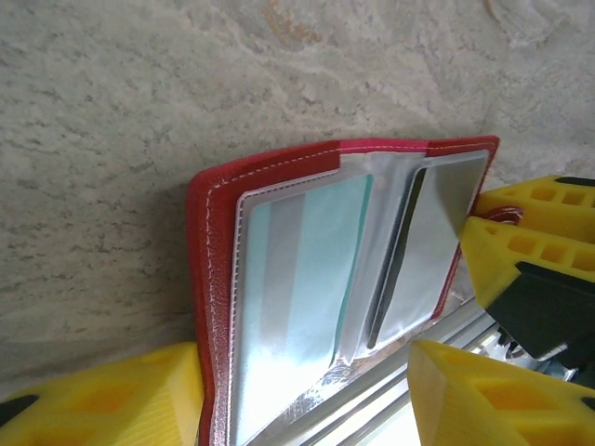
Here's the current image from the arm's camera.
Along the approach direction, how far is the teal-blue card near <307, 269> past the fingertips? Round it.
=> 3 centimetres or so.
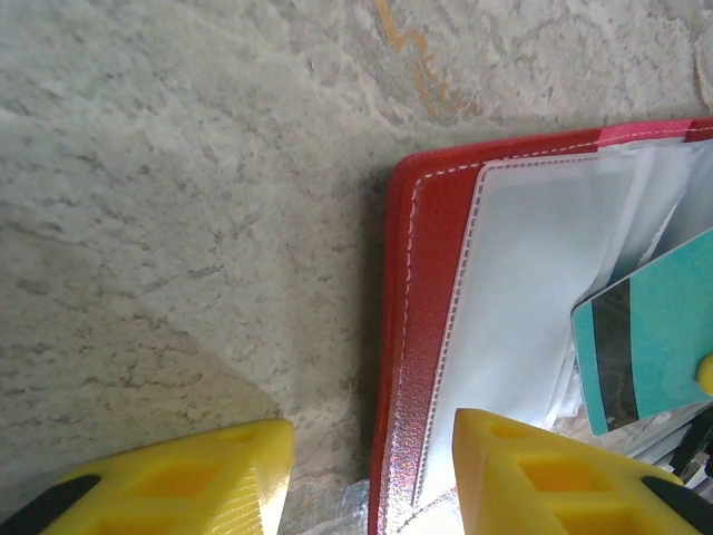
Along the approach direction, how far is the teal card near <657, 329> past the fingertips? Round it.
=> 5 centimetres or so.
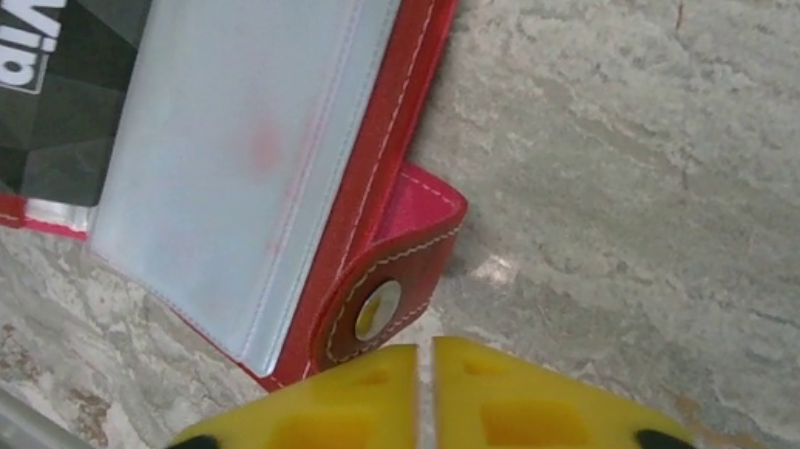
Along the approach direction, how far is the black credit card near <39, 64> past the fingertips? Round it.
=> 6 centimetres or so.
